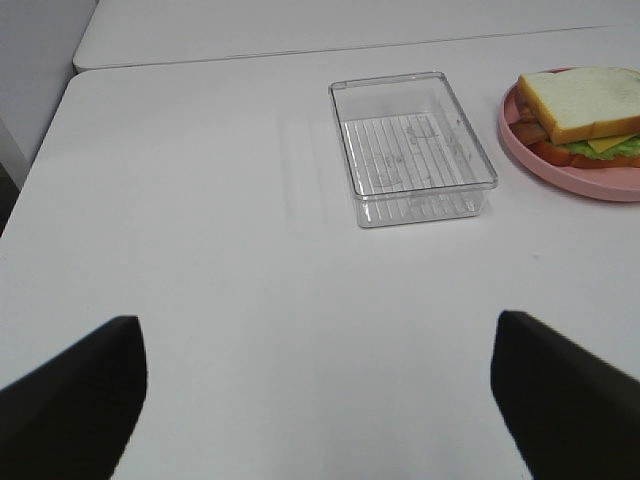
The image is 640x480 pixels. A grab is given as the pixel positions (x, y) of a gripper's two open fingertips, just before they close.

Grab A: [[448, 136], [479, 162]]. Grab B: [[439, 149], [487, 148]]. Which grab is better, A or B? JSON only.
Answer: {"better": "B", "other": "finger_hits_object"}

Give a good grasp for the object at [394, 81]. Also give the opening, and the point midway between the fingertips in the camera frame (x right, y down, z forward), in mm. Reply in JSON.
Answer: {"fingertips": [[433, 143], [492, 151]], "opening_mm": 61, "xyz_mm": [154, -75, 523]}

